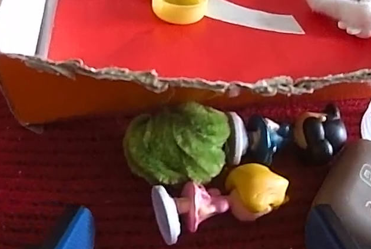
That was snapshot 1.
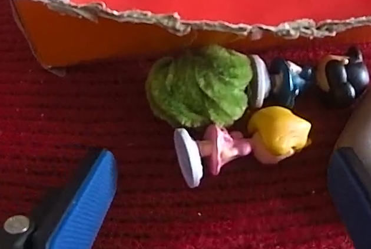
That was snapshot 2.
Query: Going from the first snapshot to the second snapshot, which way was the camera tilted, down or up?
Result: down
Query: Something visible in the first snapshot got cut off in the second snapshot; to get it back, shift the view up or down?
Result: up
